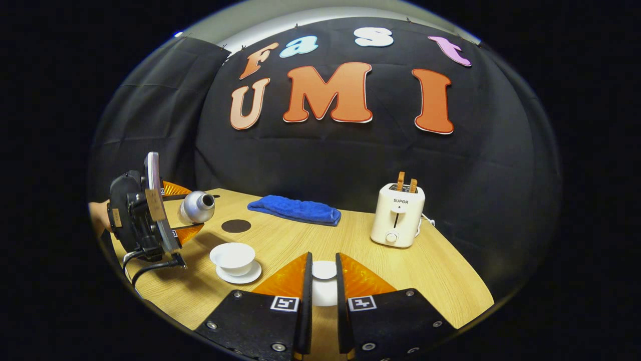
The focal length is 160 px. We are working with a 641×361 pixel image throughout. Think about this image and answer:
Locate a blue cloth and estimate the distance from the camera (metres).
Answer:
(295,210), 0.585 metres

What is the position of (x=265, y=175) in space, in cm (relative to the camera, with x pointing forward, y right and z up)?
(74.8, -27.7, 4.9)

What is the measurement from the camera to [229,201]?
2.257ft

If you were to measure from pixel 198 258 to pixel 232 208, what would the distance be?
0.376 m

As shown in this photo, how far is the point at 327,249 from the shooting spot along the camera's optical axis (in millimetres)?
379

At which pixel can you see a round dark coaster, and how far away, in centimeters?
(236,225), 45.9 centimeters

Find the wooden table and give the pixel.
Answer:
(440, 281)

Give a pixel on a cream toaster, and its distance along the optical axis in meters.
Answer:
[398,216], 0.345 meters

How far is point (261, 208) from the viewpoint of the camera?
2.023 ft

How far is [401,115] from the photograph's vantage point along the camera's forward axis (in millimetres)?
451

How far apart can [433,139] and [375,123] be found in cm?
22.1

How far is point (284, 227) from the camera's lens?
492mm

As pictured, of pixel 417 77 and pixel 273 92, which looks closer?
pixel 417 77

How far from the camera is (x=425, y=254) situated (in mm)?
310

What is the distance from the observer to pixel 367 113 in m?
0.498

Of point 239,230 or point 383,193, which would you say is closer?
point 383,193

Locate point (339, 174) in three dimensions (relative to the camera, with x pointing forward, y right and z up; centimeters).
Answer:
(61.7, 6.9, 4.5)

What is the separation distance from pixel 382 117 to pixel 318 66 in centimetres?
39.2

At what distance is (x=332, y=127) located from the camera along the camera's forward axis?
574 mm

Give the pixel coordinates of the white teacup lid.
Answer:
[324,288]

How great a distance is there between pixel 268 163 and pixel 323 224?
42.3cm
